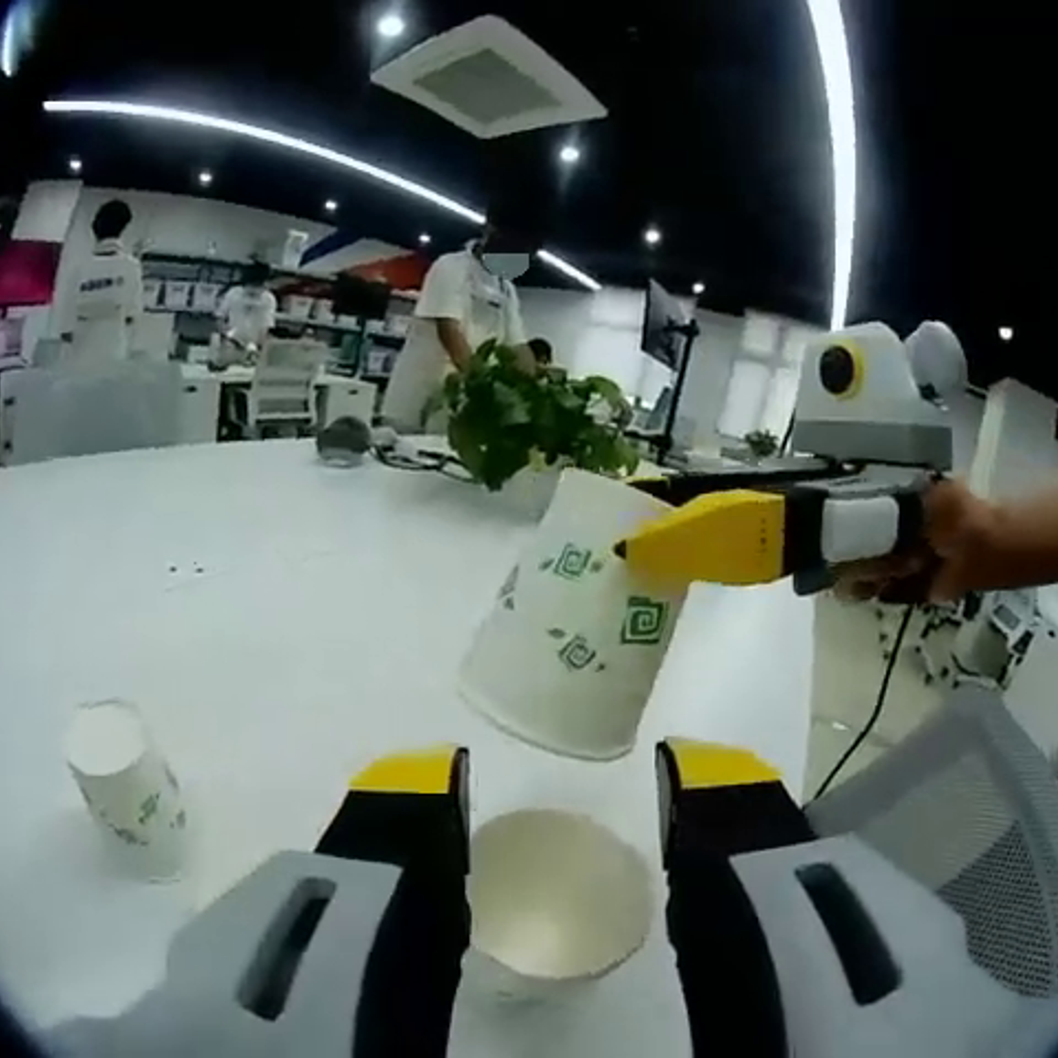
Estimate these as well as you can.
- nearest pick (the plant @ (514, 417), the cup @ (569, 649)): The cup.
- the cup @ (569, 649) width (real): 5.4 centimeters.
- the cup @ (569, 649) overall length: 8.0 centimeters.
